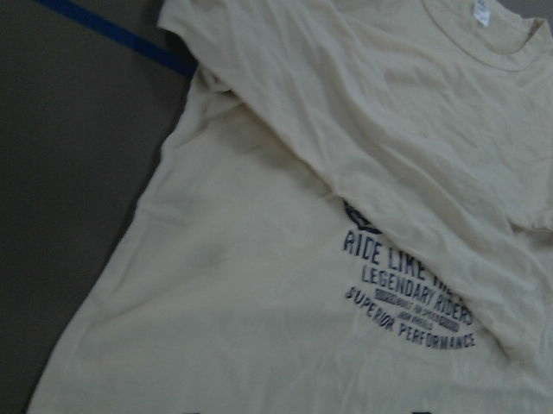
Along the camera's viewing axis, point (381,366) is eleven inches out.
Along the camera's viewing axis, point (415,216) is twelve inches out.
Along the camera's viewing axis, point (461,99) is fourteen inches out.
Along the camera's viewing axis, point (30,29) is eight inches out.
